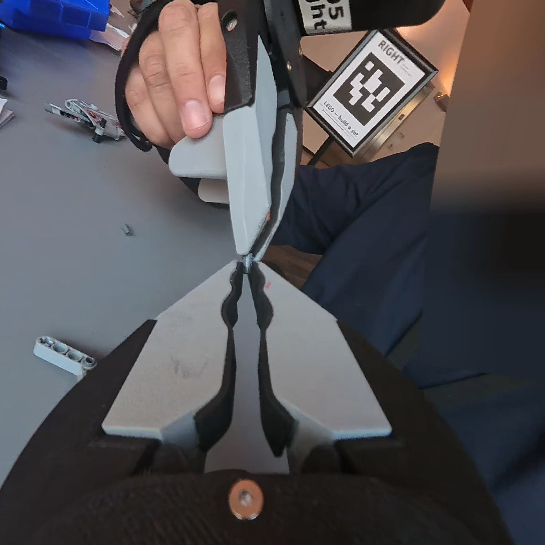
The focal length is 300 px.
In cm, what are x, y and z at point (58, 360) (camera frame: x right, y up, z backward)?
(-10.8, -4.4, -13.8)

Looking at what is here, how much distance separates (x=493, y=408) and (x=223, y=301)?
245 millimetres

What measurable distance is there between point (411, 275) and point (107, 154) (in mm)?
333

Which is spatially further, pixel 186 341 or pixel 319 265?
pixel 319 265

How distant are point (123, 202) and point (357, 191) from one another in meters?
0.280

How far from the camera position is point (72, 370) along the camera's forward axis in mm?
139

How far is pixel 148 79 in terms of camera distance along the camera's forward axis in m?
0.173

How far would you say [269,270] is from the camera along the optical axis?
0.402 ft

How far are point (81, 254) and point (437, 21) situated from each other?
6.156 m

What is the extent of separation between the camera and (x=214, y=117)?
0.524 ft

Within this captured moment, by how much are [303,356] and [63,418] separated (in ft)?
0.197

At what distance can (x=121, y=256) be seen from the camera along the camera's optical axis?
21.9 cm

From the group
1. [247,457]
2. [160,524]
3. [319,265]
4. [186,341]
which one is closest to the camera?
[160,524]

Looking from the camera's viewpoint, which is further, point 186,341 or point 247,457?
point 247,457

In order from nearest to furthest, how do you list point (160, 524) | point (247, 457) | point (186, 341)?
point (160, 524) → point (186, 341) → point (247, 457)

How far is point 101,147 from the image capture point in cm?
30.9

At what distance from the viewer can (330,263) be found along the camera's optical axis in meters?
0.357

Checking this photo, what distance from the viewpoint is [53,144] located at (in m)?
0.263

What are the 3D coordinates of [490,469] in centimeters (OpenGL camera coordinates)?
(15.6, -14.3, -21.8)

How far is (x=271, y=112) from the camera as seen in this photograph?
15.6 centimetres

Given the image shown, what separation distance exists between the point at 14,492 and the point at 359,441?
67 mm

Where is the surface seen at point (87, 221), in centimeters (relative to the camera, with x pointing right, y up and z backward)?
(-14.5, 3.9, -22.3)
